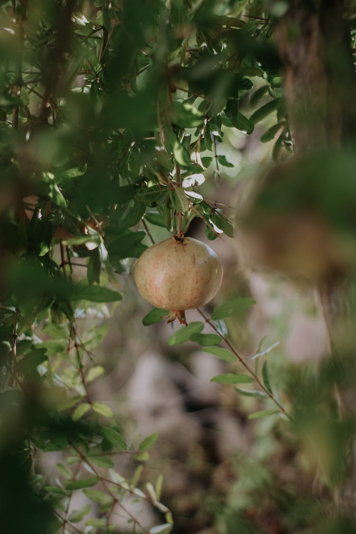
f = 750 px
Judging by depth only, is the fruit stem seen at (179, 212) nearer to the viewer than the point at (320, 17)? no
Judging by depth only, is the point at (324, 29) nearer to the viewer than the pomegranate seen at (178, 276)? yes
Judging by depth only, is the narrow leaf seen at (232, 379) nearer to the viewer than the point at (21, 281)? no
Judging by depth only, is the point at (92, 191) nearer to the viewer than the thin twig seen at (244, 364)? yes
